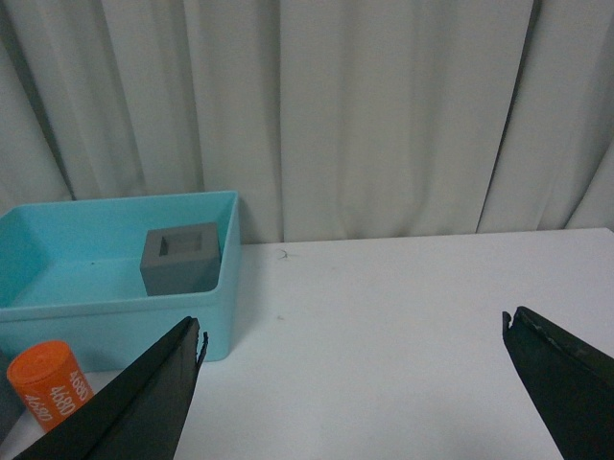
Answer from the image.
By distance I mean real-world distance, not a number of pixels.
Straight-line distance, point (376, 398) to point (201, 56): forty-three centimetres.
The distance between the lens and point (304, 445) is thirty-four centimetres.
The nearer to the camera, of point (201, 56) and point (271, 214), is point (201, 56).
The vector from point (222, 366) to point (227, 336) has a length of three centimetres.
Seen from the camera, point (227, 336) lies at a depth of forty-one centimetres.
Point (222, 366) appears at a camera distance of forty-one centimetres.
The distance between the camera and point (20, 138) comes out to fifty centimetres.
